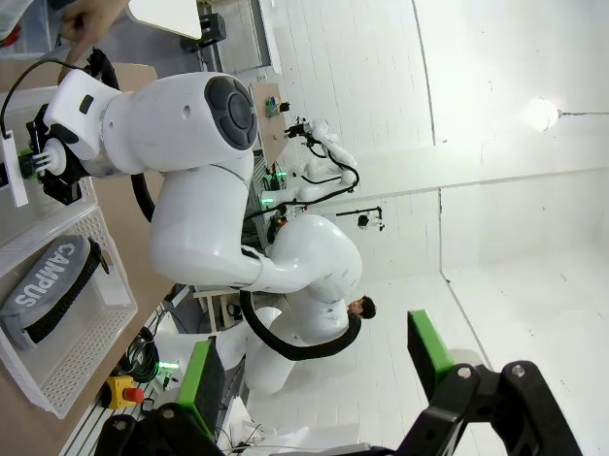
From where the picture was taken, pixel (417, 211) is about 413.7 cm away.
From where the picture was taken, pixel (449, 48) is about 332.7 cm away.
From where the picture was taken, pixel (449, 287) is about 406.1 cm away.
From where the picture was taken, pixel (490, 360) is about 286.8 cm away.
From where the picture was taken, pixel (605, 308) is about 281.5 cm away.
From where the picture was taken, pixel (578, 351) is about 250.9 cm away.
